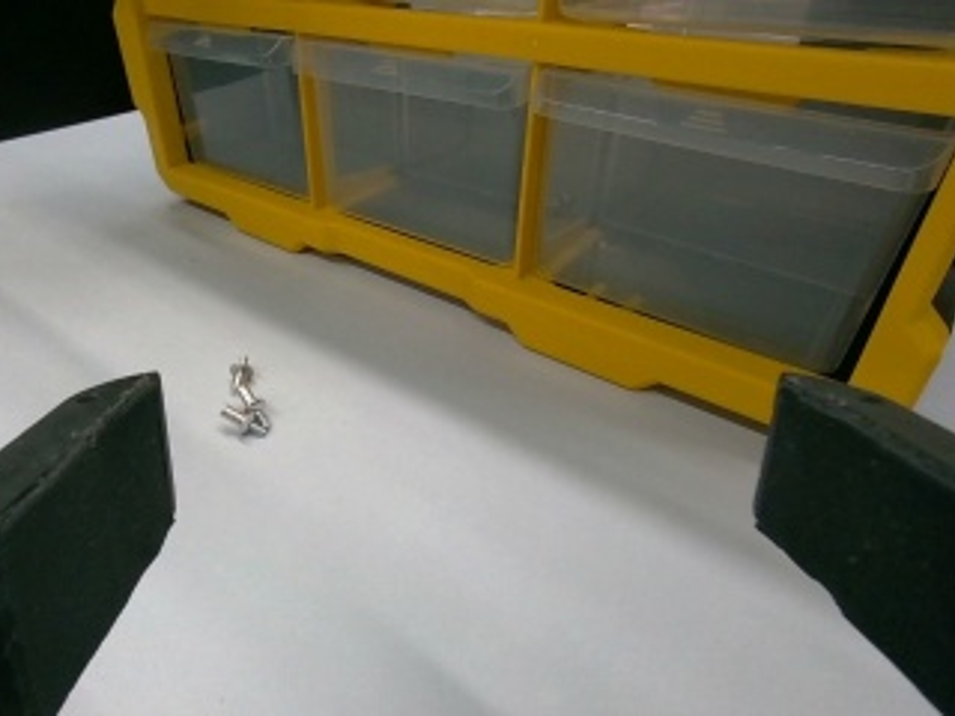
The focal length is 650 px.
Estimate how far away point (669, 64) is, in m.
0.19
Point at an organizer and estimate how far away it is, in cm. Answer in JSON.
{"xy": [693, 201], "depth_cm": 21.1}
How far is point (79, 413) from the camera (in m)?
0.08
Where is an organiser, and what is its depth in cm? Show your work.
Position in the image: (732, 204)
Opposite edges: (546, 187), (895, 251)
Size in the image = √((895 − 546)² + (251 − 187)²) = 355 px
Real size ≈ 11.0 cm
Depth = focal length × real size ÷ size in the image = 650 × 11.0 ÷ 355 = 20.1 cm
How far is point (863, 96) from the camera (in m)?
0.16
